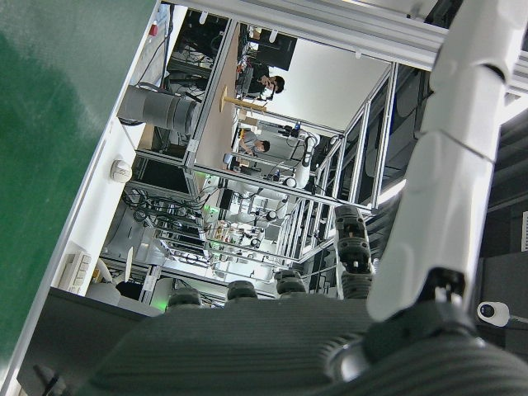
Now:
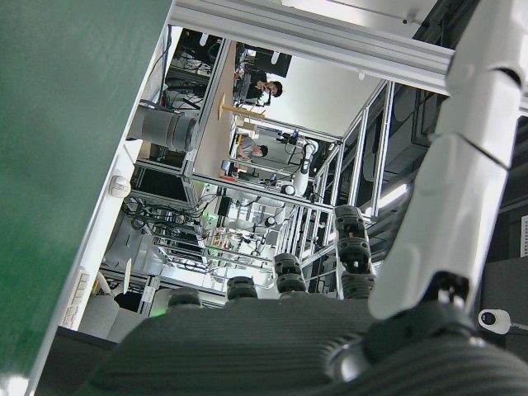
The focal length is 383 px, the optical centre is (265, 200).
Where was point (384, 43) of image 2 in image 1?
[379, 22]
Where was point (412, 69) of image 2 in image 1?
[407, 48]
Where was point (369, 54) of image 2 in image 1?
[365, 32]
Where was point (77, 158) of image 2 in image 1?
[76, 102]
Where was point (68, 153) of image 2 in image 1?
[68, 95]
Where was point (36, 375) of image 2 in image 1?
[37, 308]
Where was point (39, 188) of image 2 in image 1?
[40, 121]
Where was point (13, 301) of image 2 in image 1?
[16, 226]
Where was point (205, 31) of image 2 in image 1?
[204, 10]
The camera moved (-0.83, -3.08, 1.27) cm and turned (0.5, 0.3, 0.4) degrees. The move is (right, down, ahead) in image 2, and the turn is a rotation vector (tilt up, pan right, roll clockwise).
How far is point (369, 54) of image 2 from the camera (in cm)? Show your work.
In image 1: (365, 32)
Lens distortion: small
Without the rotation = (365, 32) rotated by (-0.5, -0.3, -0.4) degrees = (361, 36)
Parallax in y = 36 - 54 = -18 px
Pixels from centre = 36 - 200 = -164 px
Depth = (focal length * move down - pixels from centre * move ahead) / parallax = (383 * (-3.08) - (-164) * 1.27) / (-18) = (-1179.64 - (-208.28)) / (-18) = -971.36 / (-18) = 54.0 cm
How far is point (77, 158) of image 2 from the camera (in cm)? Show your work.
In image 1: (76, 102)
Lens distortion: small
Without the rotation = (76, 102) rotated by (-0.5, -0.3, -0.4) degrees = (73, 107)
Parallax in y = 107 - 158 = -51 px
Pixels from centre = 107 - 200 = -93 px
Depth = (focal length * move down - pixels from centre * move ahead) / parallax = (383 * (-3.08) - (-93) * 1.27) / (-51) = (-1179.64 - (-118.11)) / (-51) = -1061.53 / (-51) = 20.8 cm
